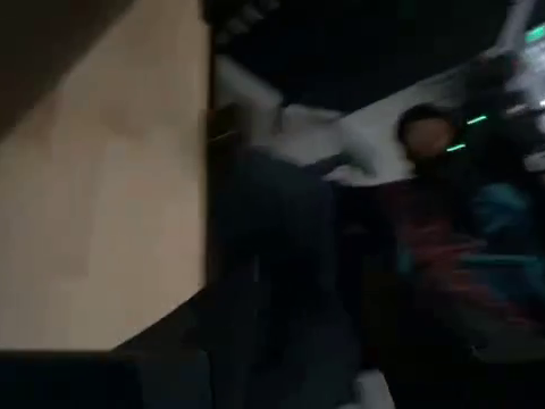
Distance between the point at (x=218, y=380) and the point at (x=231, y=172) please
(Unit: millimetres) About 371 millimeters.
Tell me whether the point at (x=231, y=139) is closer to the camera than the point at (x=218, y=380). No
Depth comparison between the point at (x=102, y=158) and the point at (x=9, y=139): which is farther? The point at (x=102, y=158) lies farther out.
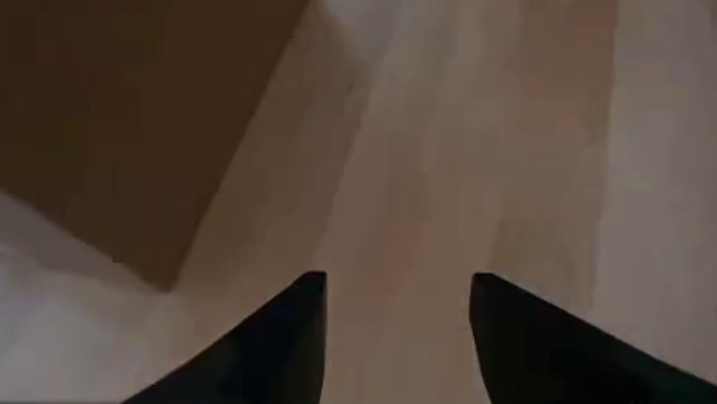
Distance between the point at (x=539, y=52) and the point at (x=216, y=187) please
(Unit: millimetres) About 197 millimeters.
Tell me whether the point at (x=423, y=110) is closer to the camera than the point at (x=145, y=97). No
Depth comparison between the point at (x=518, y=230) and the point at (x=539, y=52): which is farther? The point at (x=539, y=52) lies farther out.
